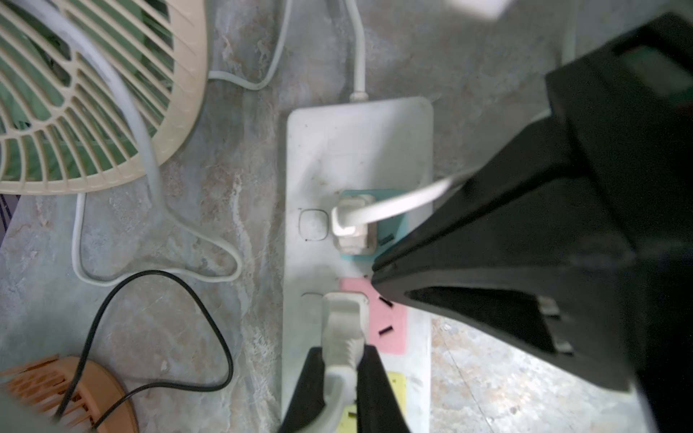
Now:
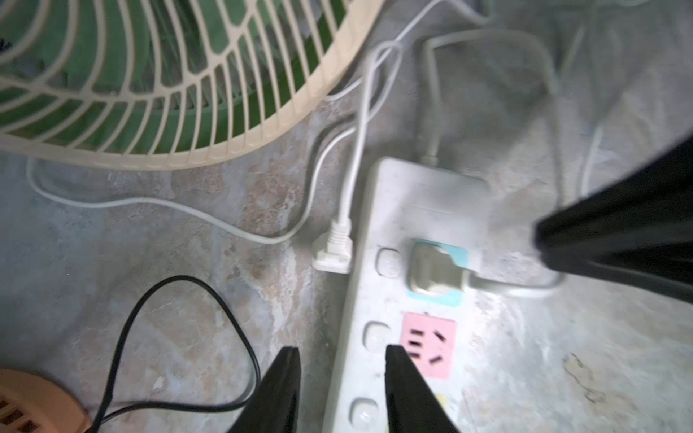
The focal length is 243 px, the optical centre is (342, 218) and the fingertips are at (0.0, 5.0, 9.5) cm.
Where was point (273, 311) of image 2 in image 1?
[239, 295]
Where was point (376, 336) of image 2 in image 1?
[313, 308]
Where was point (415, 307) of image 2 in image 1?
[350, 271]
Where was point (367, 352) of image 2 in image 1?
[305, 325]
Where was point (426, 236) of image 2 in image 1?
[354, 185]
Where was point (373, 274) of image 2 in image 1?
[299, 241]
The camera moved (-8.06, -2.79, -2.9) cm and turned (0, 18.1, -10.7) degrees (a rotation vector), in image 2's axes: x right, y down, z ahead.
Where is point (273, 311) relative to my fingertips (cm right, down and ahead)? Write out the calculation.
In image 1: (239, 295)
Lens distortion: small
Without the rotation = (239, 295) rotated by (0, -18.1, 10.7) degrees = (113, 279)
Shift in x = 113 − 273 = -160 px
Pixels from centre = 113 − 342 = -229 px
Depth = (focal length × move right − pixels from centre × move ahead) / shift = (243 × (-8.06) − (-229) × (-2.9)) / (-160) = (-1958.58 − 664.1) / (-160) = -2622.68 / (-160) = 16.4 cm
Right of the camera ≈ -4.7 cm
Down from the camera ≈ 5.9 cm
Offset = (right, down, depth) − fingertips = (-4.7, 5.9, 16.4) − (0.0, 5.0, 9.5) = (-4.7, 0.9, 6.9) cm
Is that point where the fingertips would close? no
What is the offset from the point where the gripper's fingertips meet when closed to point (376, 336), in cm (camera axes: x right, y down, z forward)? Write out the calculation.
In image 1: (313, 308)
Lens distortion: small
Without the rotation = (313, 308) rotated by (0, -18.1, 10.7) degrees = (211, 302)
Shift in x = 211 − 376 = -165 px
Pixels from centre = 211 − 342 = -131 px
Depth = (focal length × move right − pixels from centre × move ahead) / shift = (243 × (-8.06) − (-131) × (-2.9)) / (-165) = (-1958.58 − 379.9) / (-165) = -2338.48 / (-165) = 14.2 cm
Right of the camera ≈ 2.0 cm
Down from the camera ≈ 6.4 cm
Offset = (right, down, depth) − fingertips = (2.0, 6.4, 14.2) − (0.0, 5.0, 9.5) = (2.0, 1.4, 4.7) cm
Is that point where the fingertips would close? no
